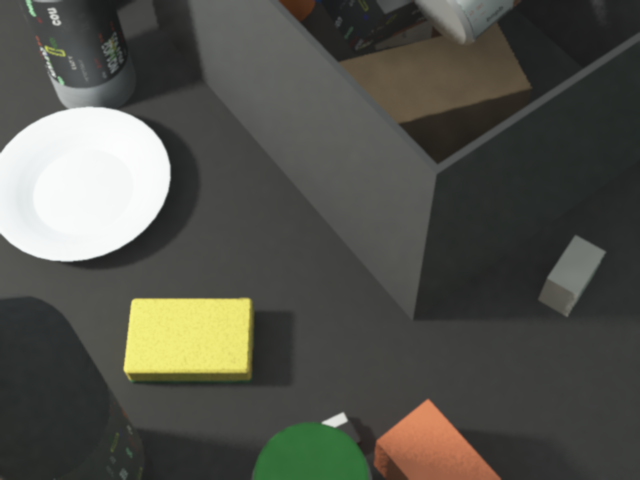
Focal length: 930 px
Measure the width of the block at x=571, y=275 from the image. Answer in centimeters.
2.8cm

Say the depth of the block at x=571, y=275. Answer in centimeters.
74.2cm

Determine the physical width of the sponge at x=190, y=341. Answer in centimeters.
6.6cm

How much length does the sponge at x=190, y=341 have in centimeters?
9.8cm

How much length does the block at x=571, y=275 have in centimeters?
6.0cm

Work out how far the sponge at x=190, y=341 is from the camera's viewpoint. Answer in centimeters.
73.5cm

